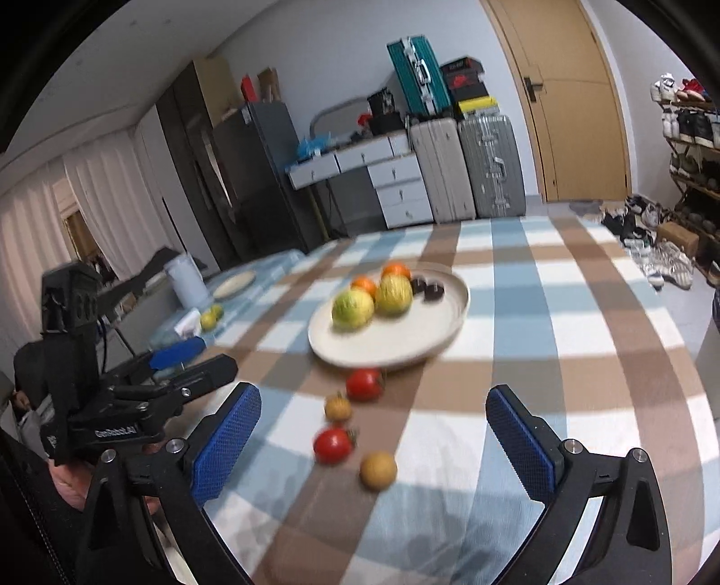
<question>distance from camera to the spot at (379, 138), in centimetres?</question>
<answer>about 157.7 centimetres</answer>
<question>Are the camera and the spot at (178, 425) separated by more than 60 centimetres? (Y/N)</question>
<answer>N</answer>
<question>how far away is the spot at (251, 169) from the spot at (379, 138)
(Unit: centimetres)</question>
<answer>about 109.1 centimetres</answer>
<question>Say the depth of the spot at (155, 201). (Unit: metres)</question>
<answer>about 2.457 metres</answer>
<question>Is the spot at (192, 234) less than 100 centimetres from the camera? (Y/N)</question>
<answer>N</answer>
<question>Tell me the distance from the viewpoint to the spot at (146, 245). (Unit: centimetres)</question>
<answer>about 247.9 centimetres</answer>
